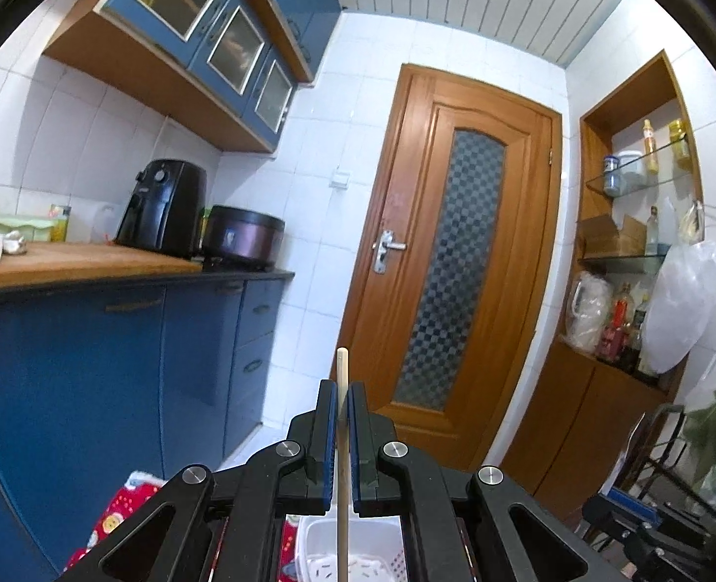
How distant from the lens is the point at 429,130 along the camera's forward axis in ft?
3.98

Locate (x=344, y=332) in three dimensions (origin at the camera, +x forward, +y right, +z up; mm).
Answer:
(1300, -56, -178)

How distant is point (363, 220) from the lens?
1290mm

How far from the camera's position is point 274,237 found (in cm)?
110.5

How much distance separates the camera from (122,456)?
1.408 ft

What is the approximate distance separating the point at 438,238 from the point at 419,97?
27.25 inches

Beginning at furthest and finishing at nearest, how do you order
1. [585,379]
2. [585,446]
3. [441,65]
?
1. [441,65]
2. [585,379]
3. [585,446]

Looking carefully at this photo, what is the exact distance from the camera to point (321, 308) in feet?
4.37

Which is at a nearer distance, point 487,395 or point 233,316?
point 233,316

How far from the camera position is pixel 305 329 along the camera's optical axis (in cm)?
134.3

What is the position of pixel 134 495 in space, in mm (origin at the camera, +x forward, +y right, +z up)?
(234, -277, -250)

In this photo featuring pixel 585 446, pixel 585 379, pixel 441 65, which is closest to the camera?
pixel 585 446

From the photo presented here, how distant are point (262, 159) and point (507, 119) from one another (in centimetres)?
120.5

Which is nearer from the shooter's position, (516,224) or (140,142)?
(140,142)

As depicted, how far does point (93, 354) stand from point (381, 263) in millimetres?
1078

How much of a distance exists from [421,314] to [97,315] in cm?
115.2

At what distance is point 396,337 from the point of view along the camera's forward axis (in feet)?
4.21

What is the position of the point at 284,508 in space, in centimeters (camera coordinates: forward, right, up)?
(6.0, -1.8, -5.4)

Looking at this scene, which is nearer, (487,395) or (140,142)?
(140,142)

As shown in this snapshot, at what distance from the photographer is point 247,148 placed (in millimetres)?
1254

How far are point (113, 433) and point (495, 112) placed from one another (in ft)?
5.90

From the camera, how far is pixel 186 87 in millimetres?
657

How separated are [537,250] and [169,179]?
56.71 inches
